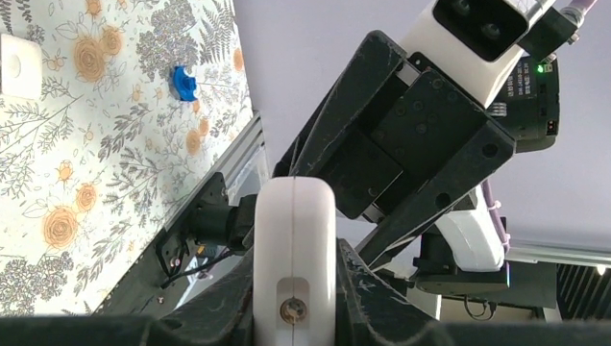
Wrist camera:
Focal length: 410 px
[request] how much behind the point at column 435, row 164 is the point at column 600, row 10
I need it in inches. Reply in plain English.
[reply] Measured from the camera, the point at column 600, row 10 sits behind the point at column 435, row 164 by 15.9 in.
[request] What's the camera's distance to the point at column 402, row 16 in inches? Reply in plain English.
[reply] The distance from the camera to the point at column 402, row 16 is 27.8 in.
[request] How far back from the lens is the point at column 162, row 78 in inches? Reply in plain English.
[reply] The picture puts the point at column 162, row 78 at a depth of 21.8 in.
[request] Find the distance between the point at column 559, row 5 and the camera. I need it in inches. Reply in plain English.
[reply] From the look of it, the point at column 559, row 5 is 25.0 in from the camera.
